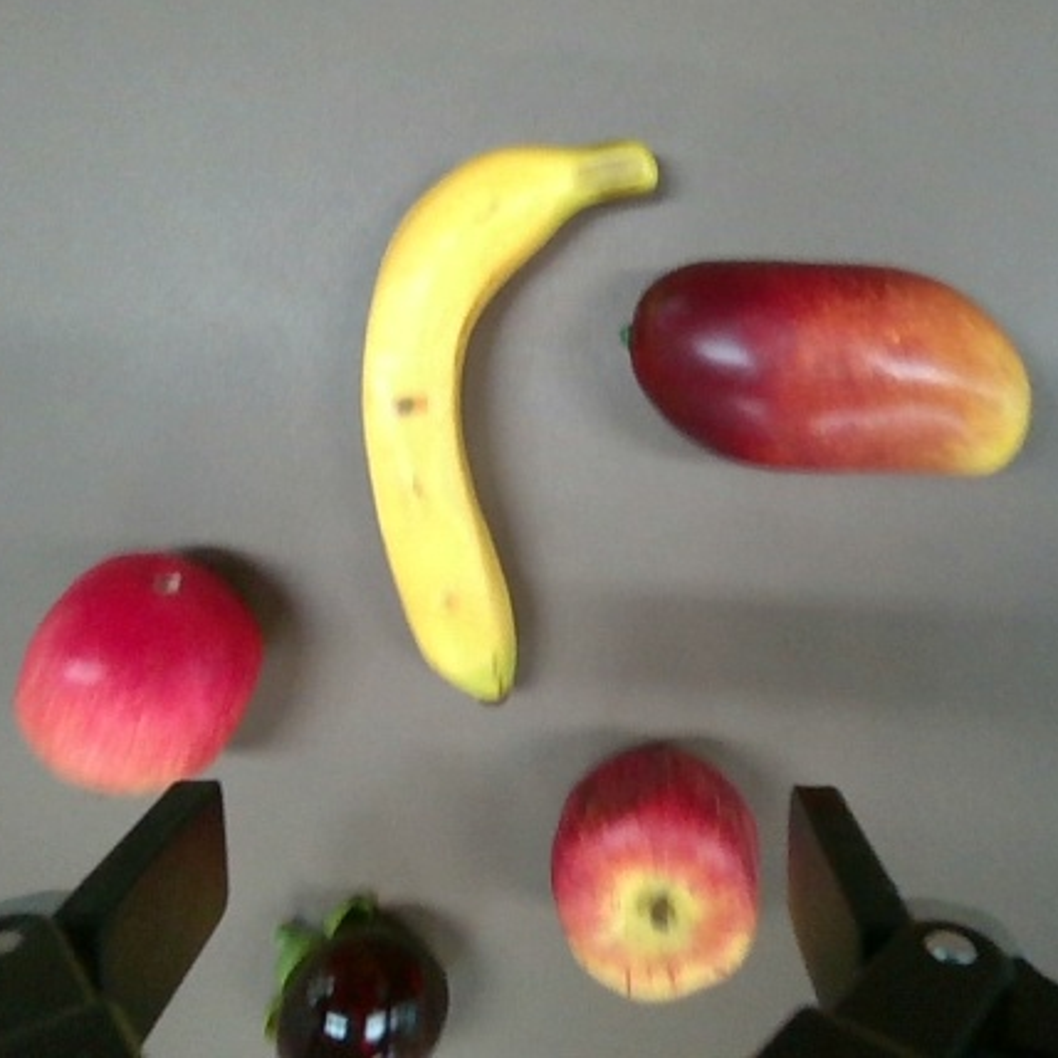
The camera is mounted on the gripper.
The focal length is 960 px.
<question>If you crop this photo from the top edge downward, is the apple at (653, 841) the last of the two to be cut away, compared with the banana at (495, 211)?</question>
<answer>Yes.</answer>
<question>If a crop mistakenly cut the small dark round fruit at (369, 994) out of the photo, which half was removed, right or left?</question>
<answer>Left.</answer>
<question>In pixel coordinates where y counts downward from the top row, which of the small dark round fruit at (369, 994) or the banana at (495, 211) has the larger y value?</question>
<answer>The small dark round fruit.</answer>
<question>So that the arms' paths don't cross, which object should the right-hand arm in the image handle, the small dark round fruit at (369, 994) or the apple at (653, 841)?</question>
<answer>The apple.</answer>
